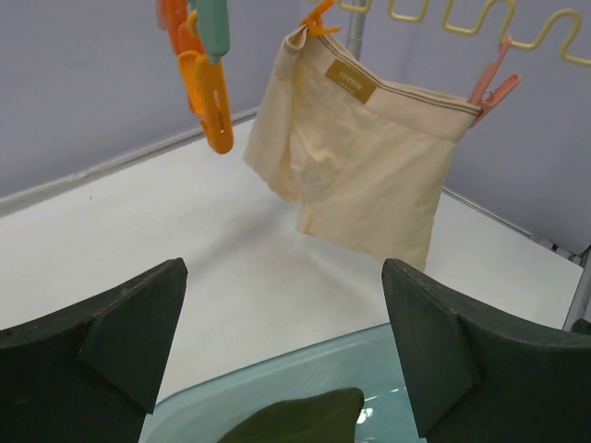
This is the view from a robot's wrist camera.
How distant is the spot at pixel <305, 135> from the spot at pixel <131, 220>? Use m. Just about 0.306m.
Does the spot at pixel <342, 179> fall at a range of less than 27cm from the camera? no
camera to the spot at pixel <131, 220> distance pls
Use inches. Roughly 21.9in.
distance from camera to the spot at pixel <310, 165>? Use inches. The spot at pixel <310, 165> sits about 17.5in away.
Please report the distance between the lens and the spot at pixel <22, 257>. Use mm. The spot at pixel <22, 257> sits about 482mm away.
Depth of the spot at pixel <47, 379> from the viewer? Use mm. Its depth is about 68mm.
